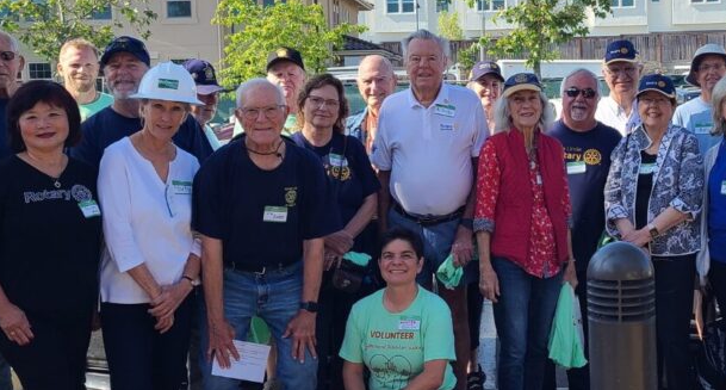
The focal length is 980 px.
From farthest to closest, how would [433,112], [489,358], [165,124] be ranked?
[489,358] > [433,112] > [165,124]

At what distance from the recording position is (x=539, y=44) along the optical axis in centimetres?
1973

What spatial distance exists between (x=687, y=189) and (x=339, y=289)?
76.7 inches

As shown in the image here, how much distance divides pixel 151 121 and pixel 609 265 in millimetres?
2254

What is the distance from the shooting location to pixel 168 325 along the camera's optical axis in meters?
4.52

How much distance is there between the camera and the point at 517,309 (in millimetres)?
5203

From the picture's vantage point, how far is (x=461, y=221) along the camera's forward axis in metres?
5.49

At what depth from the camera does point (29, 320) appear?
13.7 feet

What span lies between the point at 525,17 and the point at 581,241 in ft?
47.0

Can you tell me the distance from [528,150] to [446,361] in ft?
4.20

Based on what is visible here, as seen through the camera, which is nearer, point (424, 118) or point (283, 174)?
point (283, 174)

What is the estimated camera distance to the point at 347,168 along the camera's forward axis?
5467 mm

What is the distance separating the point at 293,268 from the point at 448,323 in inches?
31.7

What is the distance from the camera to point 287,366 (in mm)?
4820

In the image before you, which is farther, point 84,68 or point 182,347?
point 84,68

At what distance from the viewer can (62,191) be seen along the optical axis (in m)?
4.23

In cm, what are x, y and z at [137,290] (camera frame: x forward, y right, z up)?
(442, -101, -43)

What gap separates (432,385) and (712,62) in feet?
11.2

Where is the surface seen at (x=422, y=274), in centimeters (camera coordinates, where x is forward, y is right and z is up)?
(548, 34, -45)

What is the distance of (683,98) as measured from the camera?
15242mm

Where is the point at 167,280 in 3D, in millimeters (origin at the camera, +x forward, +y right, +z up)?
(4522, -898, -395)

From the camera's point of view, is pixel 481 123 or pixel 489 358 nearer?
pixel 481 123

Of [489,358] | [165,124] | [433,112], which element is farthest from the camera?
[489,358]
